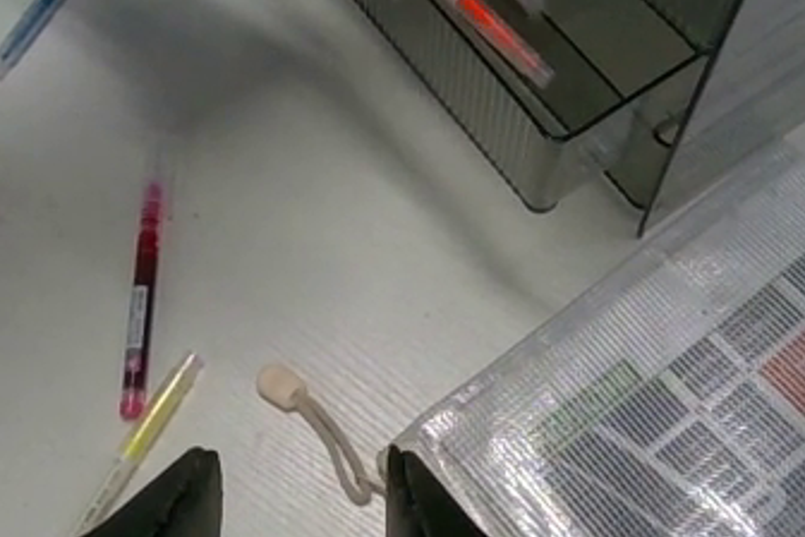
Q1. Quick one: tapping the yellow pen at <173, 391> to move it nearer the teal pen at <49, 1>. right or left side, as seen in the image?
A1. Right.

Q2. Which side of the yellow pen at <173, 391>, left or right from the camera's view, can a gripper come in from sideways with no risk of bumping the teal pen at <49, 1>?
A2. Right.

